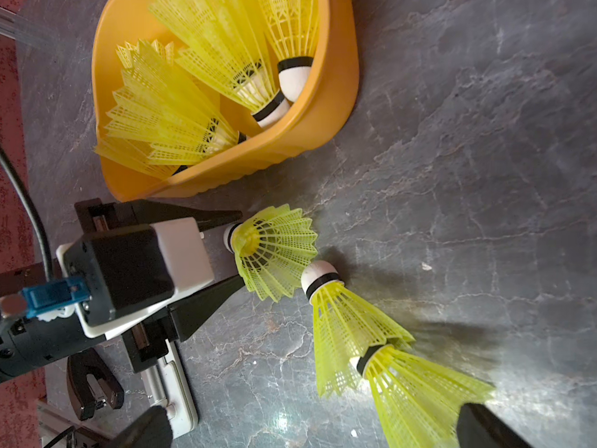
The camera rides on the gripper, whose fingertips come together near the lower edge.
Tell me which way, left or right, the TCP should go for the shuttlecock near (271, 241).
left
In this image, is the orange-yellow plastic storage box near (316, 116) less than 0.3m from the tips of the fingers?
yes
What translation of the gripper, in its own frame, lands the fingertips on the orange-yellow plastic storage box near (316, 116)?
right 0.001m / up 0.075m / forward 0.125m
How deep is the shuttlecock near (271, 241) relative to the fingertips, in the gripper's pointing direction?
0.147m
